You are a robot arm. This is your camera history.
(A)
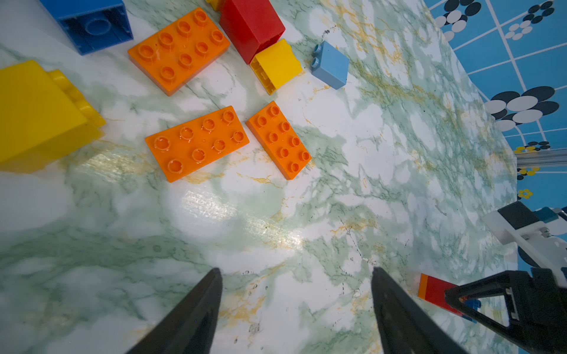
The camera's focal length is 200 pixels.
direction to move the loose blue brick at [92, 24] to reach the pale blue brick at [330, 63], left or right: right
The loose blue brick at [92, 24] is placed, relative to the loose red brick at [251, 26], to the left in this shot.
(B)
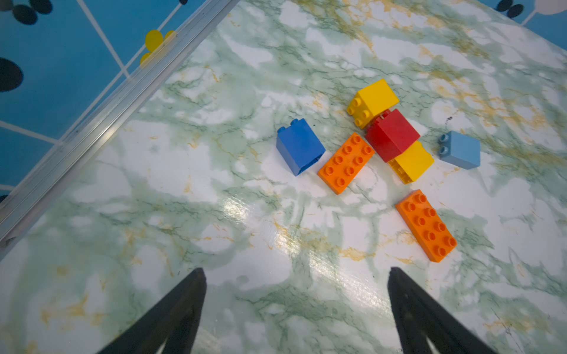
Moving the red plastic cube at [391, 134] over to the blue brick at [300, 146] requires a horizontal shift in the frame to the left.
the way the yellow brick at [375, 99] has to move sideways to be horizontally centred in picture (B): left.
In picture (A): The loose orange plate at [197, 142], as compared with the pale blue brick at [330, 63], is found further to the left in the image.
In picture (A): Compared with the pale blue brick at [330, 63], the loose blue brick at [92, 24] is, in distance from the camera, closer.
